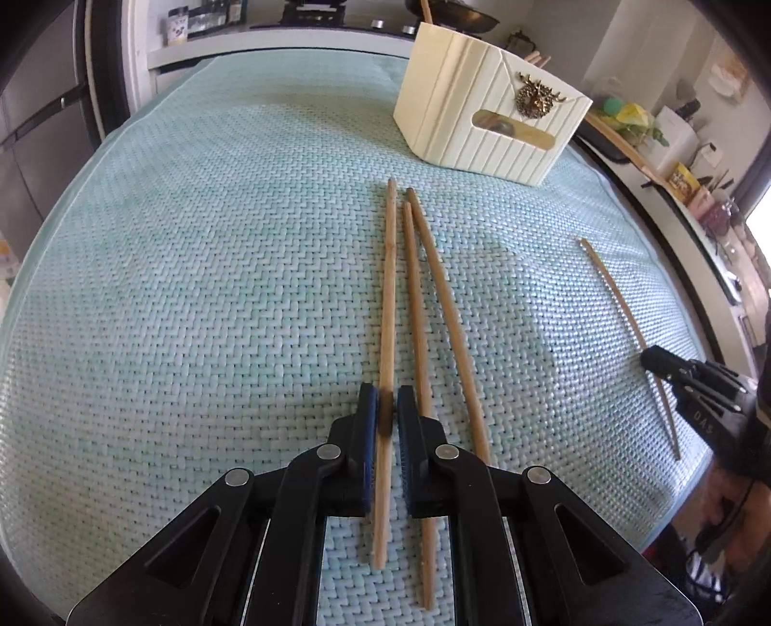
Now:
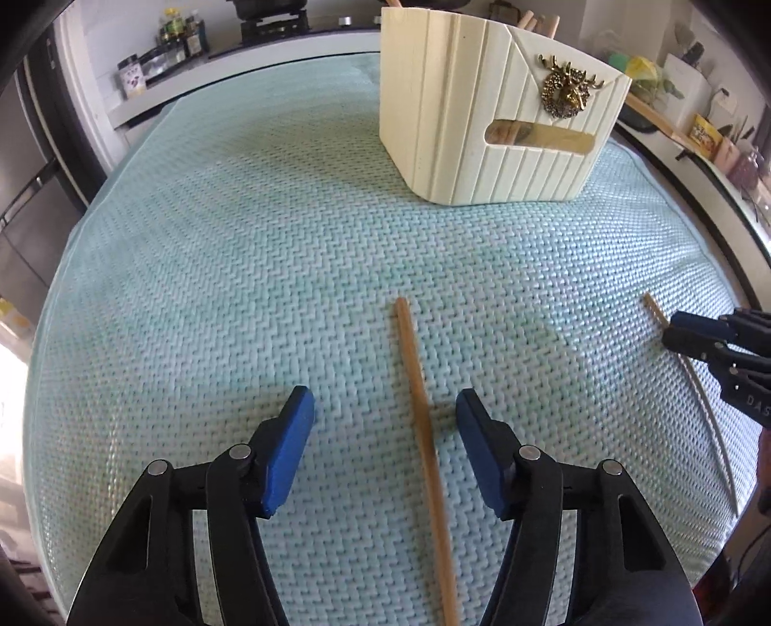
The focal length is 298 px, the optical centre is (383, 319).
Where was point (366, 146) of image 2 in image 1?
[381, 120]
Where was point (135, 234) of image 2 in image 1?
[181, 141]
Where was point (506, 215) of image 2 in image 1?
[478, 180]
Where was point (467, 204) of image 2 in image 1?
[451, 167]
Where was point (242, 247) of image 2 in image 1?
[282, 158]
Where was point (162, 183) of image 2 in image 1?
[207, 112]
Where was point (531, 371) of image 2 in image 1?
[486, 264]
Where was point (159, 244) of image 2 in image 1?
[206, 148]
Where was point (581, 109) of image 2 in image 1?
[544, 113]
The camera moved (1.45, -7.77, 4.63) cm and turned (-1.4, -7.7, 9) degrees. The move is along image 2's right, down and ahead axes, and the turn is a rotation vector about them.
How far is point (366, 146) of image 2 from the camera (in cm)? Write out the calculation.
Same point in image 1: (381, 120)
Lens distortion: too large to triangulate
Estimated depth ≈ 22.5 cm
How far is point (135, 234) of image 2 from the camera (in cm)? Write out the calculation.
Same point in image 1: (181, 141)
Lens distortion: too large to triangulate
Estimated depth ≈ 17.9 cm
